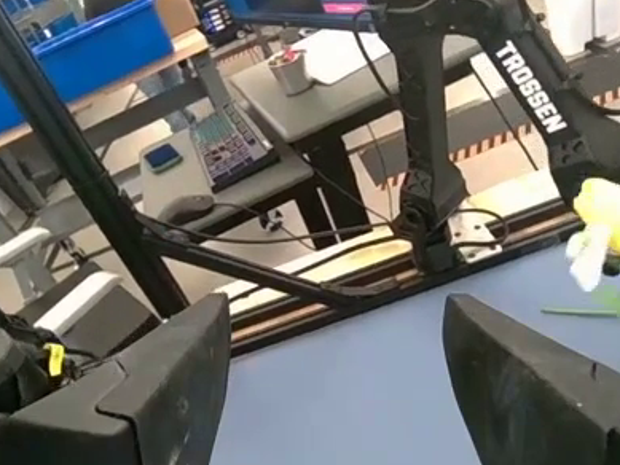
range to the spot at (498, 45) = 18.3 in
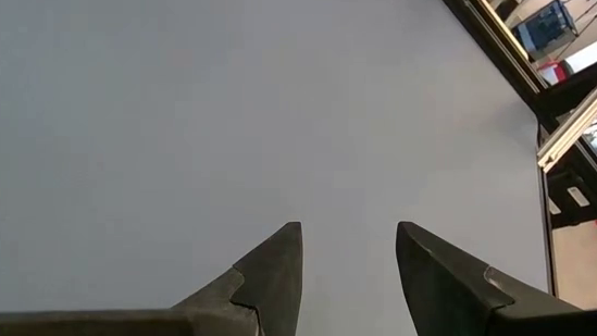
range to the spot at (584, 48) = 133.5 in
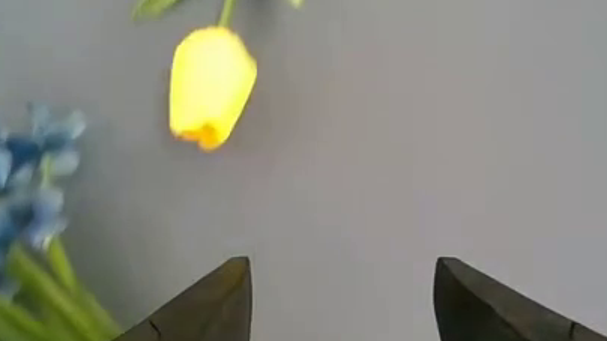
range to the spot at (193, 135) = 7.8 in
